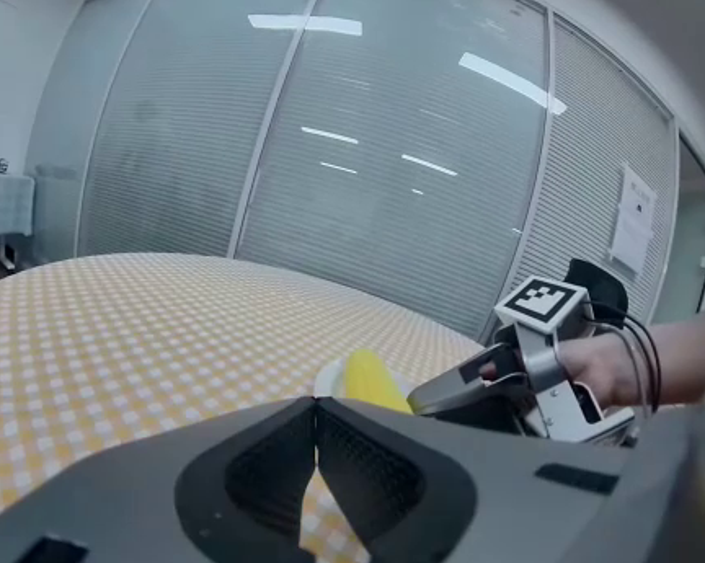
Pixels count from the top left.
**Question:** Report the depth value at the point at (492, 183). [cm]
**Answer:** 87.3 cm

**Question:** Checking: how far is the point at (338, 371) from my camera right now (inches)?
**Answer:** 12.1 in

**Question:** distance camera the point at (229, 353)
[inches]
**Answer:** 9.9 in

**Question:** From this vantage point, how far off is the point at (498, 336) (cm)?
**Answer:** 21.7 cm

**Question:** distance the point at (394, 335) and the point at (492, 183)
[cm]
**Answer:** 74.7 cm

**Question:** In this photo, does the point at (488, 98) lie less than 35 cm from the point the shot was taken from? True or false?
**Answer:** false

